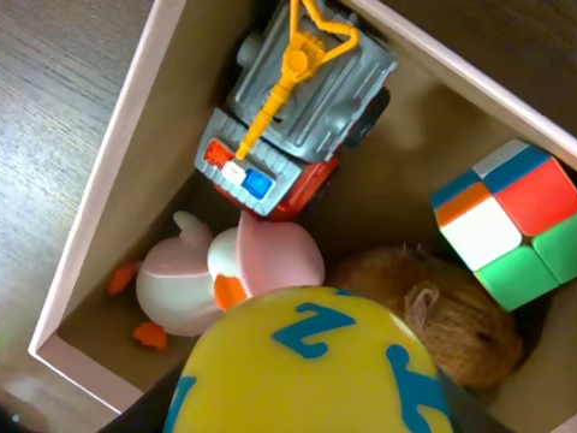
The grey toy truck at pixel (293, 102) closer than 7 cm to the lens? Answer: no
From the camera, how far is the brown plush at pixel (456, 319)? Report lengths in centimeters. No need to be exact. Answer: 16 cm
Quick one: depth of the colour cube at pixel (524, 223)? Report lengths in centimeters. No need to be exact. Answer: 15 cm
